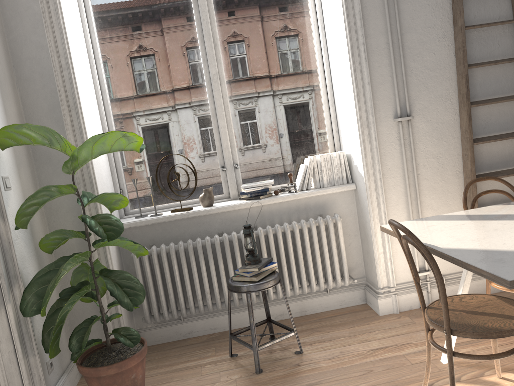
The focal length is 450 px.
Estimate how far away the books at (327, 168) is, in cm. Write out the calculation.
Opposite edges: (326, 153), (328, 186)
Actual size ~ 25.6 cm
Size in pixels = sqrt((328 - 326)**2 + (186 - 153)**2) = 33 px
Depth = focal length * actual size / size in pixels = 450 * 25.6 / 33 = 349.1 cm
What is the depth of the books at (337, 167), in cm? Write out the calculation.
Opposite edges: (334, 152), (338, 185)
Actual size ~ 25.5 cm
Size in pixels = sqrt((338 - 334)**2 + (185 - 152)**2) = 33 px
Depth = focal length * actual size / size in pixels = 450 * 25.5 / 33 = 347.7 cm
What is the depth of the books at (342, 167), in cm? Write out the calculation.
Opposite edges: (339, 151), (346, 183)
Actual size ~ 25.1 cm
Size in pixels = sqrt((346 - 339)**2 + (183 - 151)**2) = 33 px
Depth = focal length * actual size / size in pixels = 450 * 25.1 / 33 = 342.3 cm
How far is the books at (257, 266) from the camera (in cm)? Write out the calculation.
Opposite edges: (239, 271), (273, 258)
Actual size ~ 23.0 cm
Size in pixels = sqrt((273 - 239)**2 + (271 - 258)**2) = 36 px
Depth = focal length * actual size / size in pixels = 450 * 23.0 / 36 = 287.5 cm
